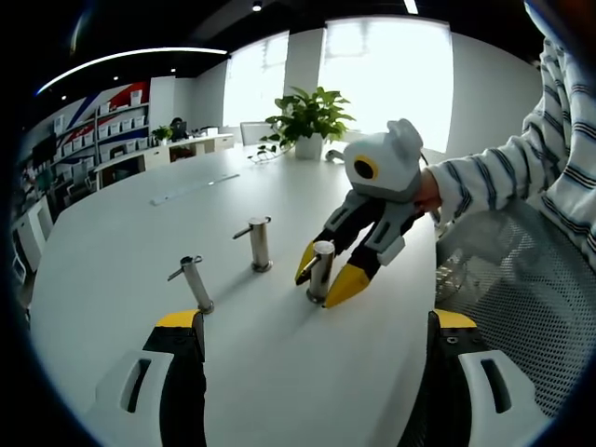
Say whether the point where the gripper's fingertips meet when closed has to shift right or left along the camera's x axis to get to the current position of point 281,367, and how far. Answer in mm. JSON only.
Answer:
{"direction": "left", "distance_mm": 29}

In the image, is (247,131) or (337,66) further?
(337,66)

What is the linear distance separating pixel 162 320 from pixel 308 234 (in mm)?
254

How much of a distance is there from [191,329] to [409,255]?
0.970 feet

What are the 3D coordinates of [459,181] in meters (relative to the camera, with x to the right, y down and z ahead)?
(0.178, -0.057, 0.189)

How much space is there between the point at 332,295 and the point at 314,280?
24 millimetres

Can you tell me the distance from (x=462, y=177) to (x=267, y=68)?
146.27 inches

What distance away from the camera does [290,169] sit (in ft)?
2.209

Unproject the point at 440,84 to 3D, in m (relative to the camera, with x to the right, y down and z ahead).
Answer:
(1.486, -1.686, 1.495)

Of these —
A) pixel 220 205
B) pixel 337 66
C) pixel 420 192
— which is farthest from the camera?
pixel 337 66

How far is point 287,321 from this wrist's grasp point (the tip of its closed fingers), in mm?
71

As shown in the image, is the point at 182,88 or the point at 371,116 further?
the point at 182,88

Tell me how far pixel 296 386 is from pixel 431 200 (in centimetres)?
23.9

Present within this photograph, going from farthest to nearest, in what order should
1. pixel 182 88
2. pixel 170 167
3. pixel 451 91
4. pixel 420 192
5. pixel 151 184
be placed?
pixel 182 88
pixel 451 91
pixel 170 167
pixel 151 184
pixel 420 192

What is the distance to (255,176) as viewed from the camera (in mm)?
578

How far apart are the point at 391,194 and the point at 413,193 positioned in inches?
0.99

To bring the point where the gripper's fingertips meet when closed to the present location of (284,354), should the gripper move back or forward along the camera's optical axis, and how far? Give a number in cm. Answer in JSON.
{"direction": "forward", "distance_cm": 2.7}

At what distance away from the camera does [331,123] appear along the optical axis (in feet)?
2.650

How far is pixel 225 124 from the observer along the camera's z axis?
3.502m

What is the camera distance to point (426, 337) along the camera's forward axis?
0.516 feet

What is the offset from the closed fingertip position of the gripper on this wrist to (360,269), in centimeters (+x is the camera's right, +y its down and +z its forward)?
(4.0, -2.1, 5.8)

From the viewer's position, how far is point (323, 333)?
0.165m

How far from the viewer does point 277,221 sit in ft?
1.125

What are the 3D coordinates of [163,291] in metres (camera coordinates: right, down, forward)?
(-0.176, 0.075, 0.175)

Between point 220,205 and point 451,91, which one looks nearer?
point 220,205

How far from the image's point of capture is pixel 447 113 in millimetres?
1616

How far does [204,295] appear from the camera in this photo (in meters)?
0.160
